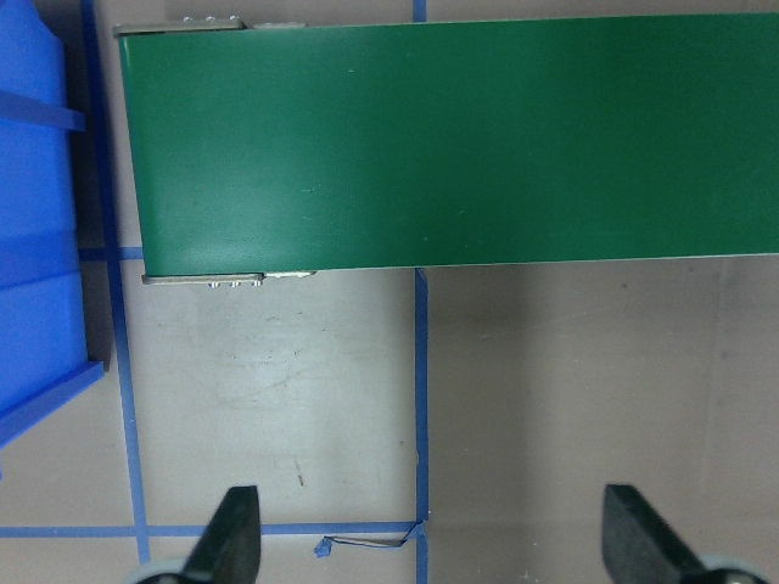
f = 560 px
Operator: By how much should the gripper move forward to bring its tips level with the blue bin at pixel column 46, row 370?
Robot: ~22.8 centimetres
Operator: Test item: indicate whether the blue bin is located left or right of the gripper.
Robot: left
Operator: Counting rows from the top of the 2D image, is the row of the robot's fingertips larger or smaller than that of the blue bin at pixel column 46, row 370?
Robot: larger
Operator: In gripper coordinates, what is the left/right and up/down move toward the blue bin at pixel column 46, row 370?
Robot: left: 25.4 centimetres, down: 2.2 centimetres
